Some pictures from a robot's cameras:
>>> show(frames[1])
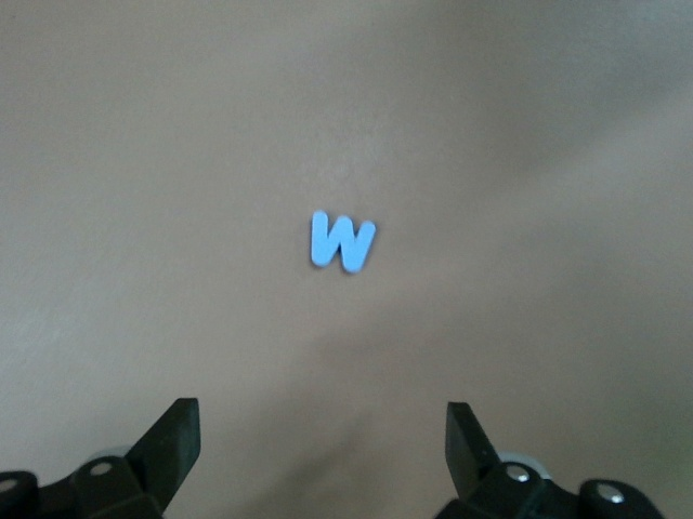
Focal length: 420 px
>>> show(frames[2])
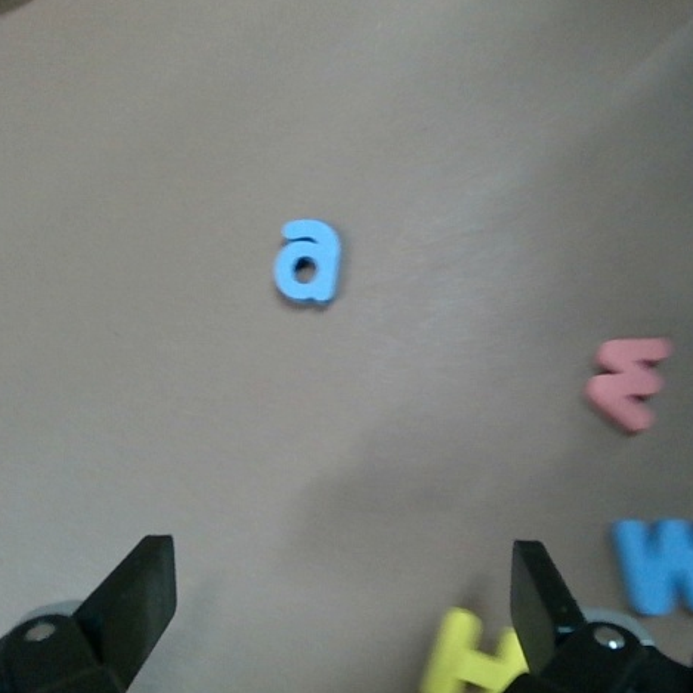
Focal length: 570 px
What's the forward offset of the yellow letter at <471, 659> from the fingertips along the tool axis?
22 millimetres
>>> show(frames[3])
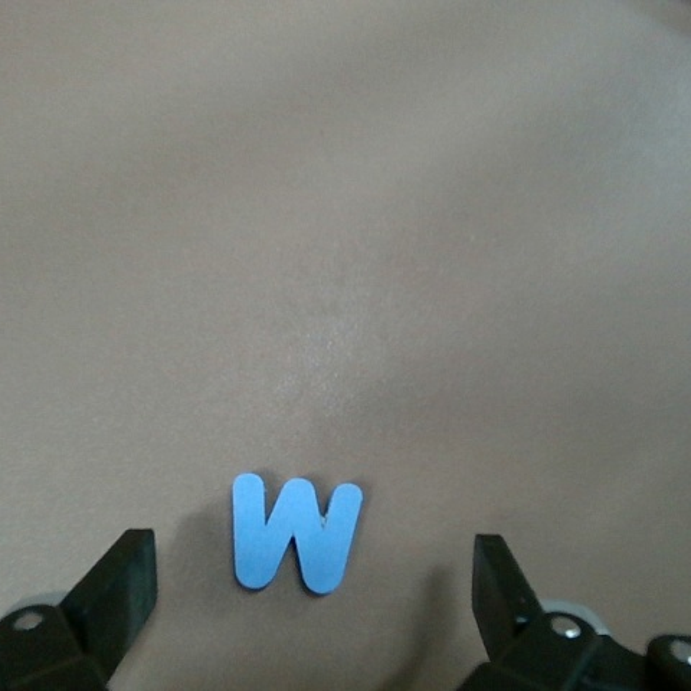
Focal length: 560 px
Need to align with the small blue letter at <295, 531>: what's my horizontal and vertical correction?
5 millimetres left, 11 millimetres up
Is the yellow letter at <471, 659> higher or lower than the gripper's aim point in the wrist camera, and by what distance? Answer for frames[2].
42 millimetres down
